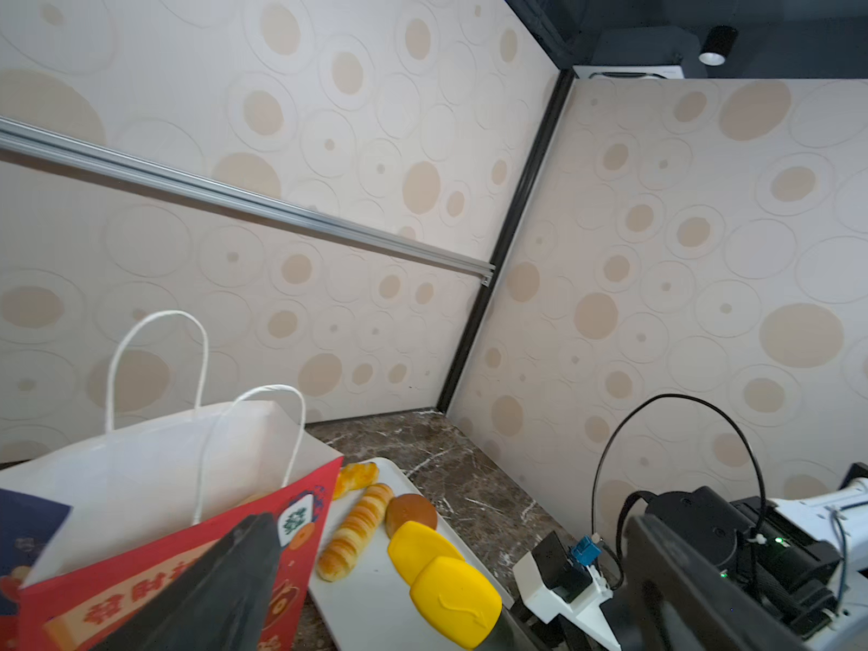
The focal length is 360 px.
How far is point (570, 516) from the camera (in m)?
0.89
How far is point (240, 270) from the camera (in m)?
0.64
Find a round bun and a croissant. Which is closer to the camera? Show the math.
Round bun: pixel (408, 507), depth ≈ 64.6 cm
Croissant: pixel (336, 563), depth ≈ 51.7 cm
Depths: 51.7 < 64.6
Closer: croissant
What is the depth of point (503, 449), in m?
1.02
